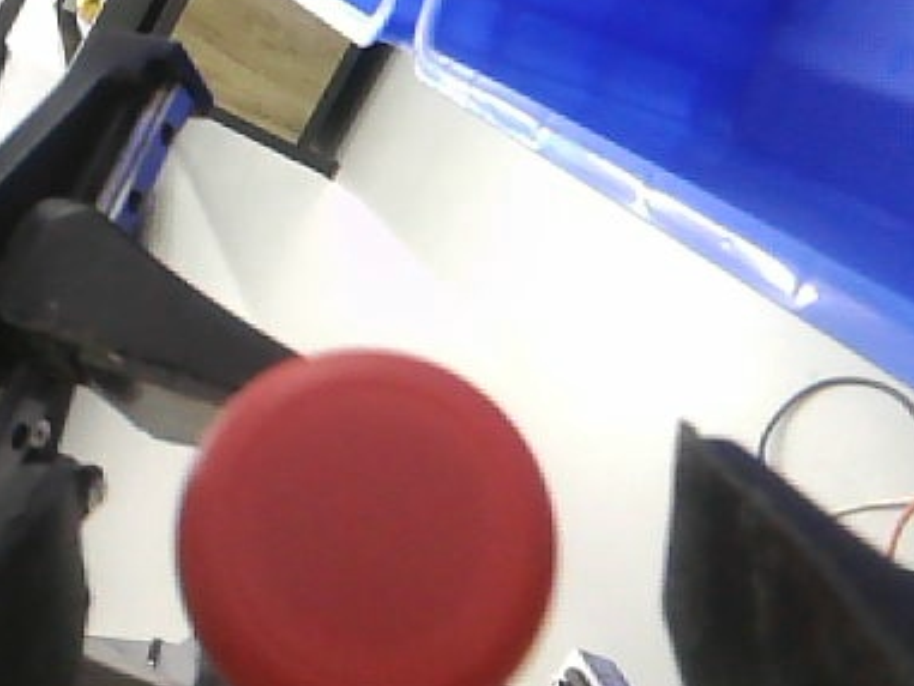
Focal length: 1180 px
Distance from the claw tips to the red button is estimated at 3 millimeters.
